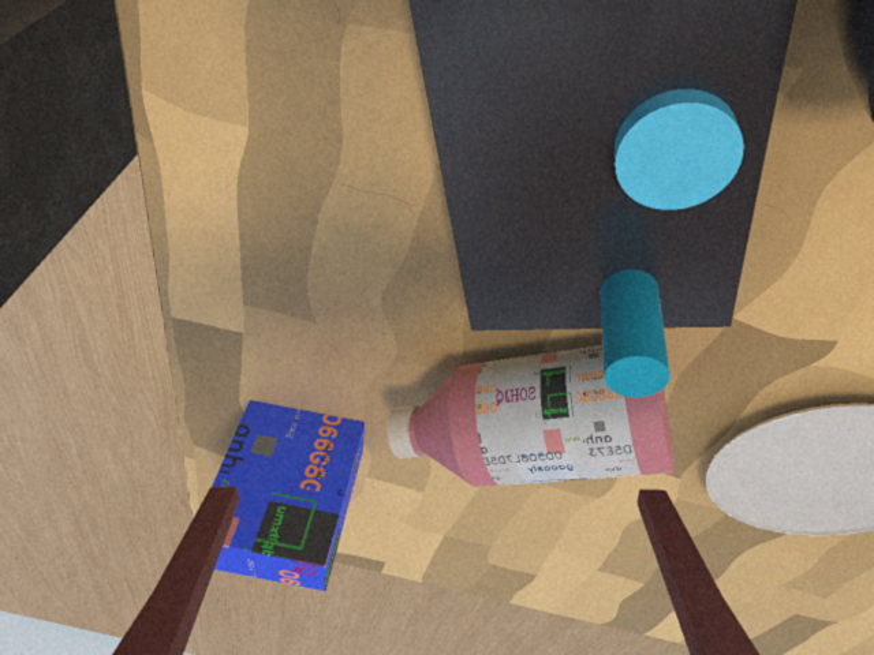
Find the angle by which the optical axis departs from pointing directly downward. About 46 degrees.
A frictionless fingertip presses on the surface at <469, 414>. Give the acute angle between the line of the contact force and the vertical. About 61 degrees.
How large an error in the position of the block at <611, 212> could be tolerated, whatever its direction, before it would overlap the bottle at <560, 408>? About 0.6 inches.
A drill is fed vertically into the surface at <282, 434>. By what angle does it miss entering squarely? About 90 degrees.
